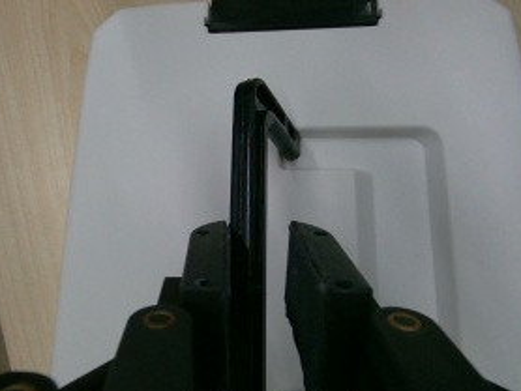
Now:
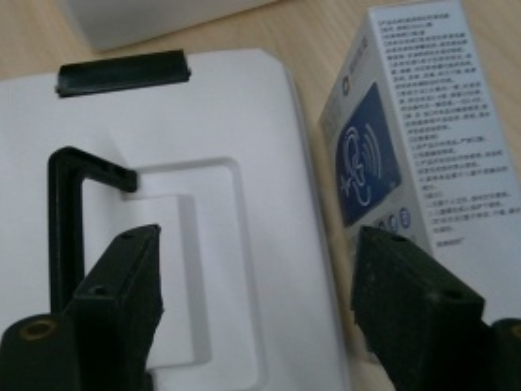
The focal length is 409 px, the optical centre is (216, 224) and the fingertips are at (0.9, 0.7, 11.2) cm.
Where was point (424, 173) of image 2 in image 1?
out of view
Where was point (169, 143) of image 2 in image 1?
[347, 101]
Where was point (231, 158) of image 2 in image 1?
[430, 128]
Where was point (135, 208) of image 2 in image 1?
[297, 180]
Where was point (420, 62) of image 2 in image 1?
out of view
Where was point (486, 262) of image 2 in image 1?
out of view
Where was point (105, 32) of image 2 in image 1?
out of view
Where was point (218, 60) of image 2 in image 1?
[420, 1]
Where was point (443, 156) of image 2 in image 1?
out of view
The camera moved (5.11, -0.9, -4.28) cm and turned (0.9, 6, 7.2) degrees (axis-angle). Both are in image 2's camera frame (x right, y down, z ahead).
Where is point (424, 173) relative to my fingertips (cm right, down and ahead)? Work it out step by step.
In image 1: out of view, so can't triangulate
Depth ≈ 13.5 cm
Right of the camera = (x - centre x) × depth / focal length = (424 - 216) × 13.5 / 409 = 6.9 cm
Down from the camera = (y - centre y) × depth / focal length = (173 - 224) × 13.5 / 409 = -1.7 cm
Offset = (right, down, depth) - fingertips = (6.9, -1.7, 13.5) - (0.9, 0.7, 11.2) = (6.0, -2.4, 2.3) cm
Between the fingers? no
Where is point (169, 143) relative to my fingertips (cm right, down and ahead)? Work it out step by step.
In image 1: (347, 101)
Lens distortion: small
With the camera's turn undone = (347, 101) rotated by (-0.9, -6, -7.2) degrees = (285, 99)
Disparity in x = 285 - 169 = 116 px
Pixels from centre = 285 - 216 = 69 px
Depth = (focal length × move right - pixels from centre × move ahead) / disparity = (409 × 5.11 - 69 × (-4.28)) / 116 = (2089.99 - (-295.32)) / 116 = 2385.31 / 116 = 20.6 cm
Right of the camera = (x - centre x) × depth / focal length = (169 - 216) × 20.6 / 409 = -2.4 cm
Down from the camera = (y - centre y) × depth / focal length = (143 - 224) × 20.6 / 409 = -4.1 cm
Offset = (right, down, depth) - fingertips = (-2.4, -4.1, 20.6) - (0.9, 0.7, 11.2) = (-3.3, -4.8, 9.4) cm
Between the fingers? no
